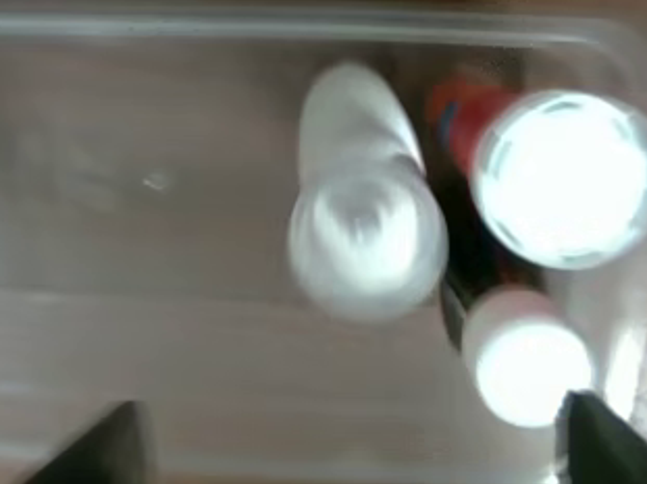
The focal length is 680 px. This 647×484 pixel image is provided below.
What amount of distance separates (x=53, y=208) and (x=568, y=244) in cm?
22.7

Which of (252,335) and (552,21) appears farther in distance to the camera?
(252,335)

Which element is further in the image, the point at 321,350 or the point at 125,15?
the point at 321,350

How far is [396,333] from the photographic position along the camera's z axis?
299 millimetres

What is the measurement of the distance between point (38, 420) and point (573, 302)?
0.819 ft

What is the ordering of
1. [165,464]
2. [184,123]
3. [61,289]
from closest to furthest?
1. [184,123]
2. [61,289]
3. [165,464]

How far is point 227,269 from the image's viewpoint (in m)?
0.294

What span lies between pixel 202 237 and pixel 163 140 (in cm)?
4.5

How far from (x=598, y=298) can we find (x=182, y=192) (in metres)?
0.182

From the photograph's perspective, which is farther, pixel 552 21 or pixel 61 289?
pixel 61 289

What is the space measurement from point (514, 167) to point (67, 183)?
0.214 m

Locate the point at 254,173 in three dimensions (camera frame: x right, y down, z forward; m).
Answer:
(-0.028, -0.029, 0.280)

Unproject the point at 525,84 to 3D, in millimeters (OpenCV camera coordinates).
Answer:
(80, -62, 262)

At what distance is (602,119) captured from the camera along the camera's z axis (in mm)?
128

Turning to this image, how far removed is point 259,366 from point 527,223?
0.195 m

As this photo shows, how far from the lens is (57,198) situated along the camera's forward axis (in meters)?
0.289

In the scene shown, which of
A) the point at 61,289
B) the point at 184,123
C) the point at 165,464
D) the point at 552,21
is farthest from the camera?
the point at 165,464

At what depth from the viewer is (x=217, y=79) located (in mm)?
269

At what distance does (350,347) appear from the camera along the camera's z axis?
0.993ft

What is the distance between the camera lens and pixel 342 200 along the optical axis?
0.155m

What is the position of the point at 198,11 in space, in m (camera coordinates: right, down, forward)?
(-0.049, -0.091, 0.261)

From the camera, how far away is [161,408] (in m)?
0.318

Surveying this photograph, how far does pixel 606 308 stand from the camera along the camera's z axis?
28.9 centimetres
